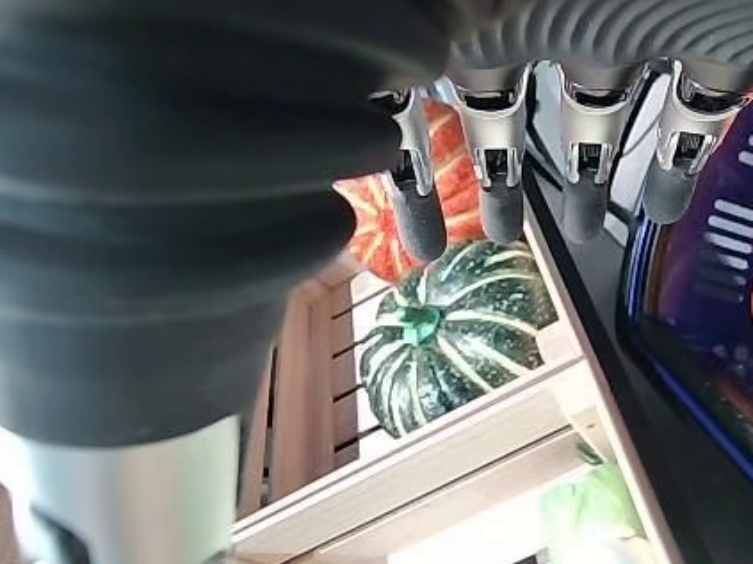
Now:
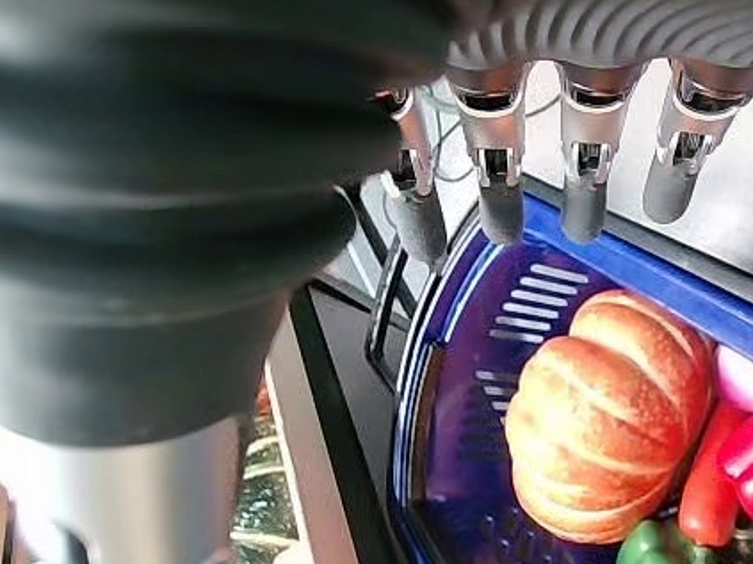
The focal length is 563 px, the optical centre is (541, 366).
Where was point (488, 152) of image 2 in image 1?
on the gripper
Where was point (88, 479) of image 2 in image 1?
on the gripper
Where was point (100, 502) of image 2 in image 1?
on the gripper
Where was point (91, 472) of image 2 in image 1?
on the gripper
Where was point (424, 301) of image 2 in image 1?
hidden
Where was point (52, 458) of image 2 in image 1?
on the gripper
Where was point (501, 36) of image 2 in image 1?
on the gripper
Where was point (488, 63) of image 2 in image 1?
on the gripper
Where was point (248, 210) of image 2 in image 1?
on the gripper
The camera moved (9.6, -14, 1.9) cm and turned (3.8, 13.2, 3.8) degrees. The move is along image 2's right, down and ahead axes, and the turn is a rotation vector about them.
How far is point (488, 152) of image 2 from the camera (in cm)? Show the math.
Match in image 1: it moves with the camera, so can't triangulate
Estimated depth ≈ 14.0 cm
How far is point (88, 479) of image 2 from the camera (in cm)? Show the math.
Match in image 1: it moves with the camera, so can't triangulate
Estimated depth ≈ 6.8 cm
